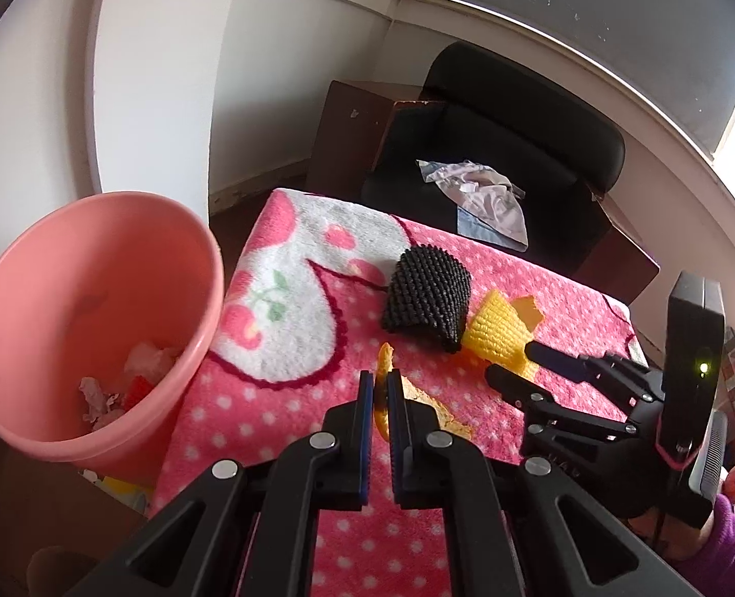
Is the separation between the surface at x=543, y=255 and the camera under 40 cm?

no

Is the surface at x=365, y=97 more remote from the camera than the surface at x=144, y=457?

yes

the depth at the surface at x=241, y=380 in cm? Digits only.

17.3

Range to the surface at x=387, y=175 in cm? Digits only.

74.4

In this picture, how far from the camera is the surface at x=566, y=220 in cm? Digits only.

82.3

distance camera the surface at x=377, y=178
Report lengths in cm. Digits only.

73.5

